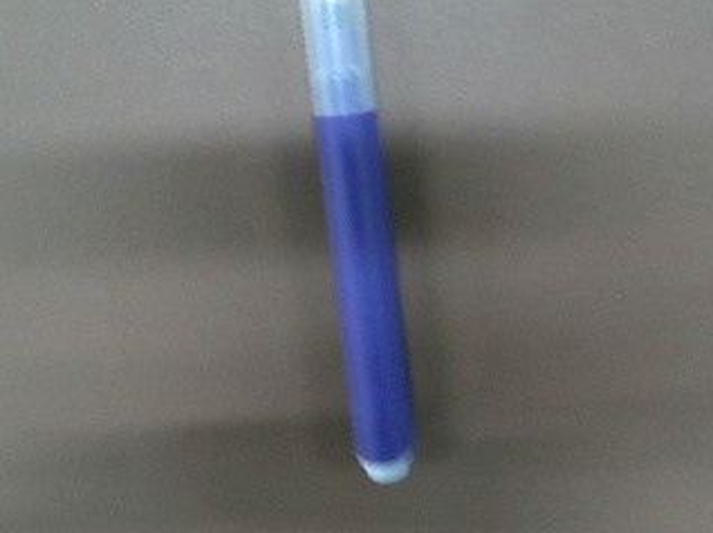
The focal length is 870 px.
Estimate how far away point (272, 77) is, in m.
0.212
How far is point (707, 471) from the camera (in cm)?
24.0
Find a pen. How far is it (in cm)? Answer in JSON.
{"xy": [364, 258], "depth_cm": 21.6}
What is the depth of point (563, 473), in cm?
24.0
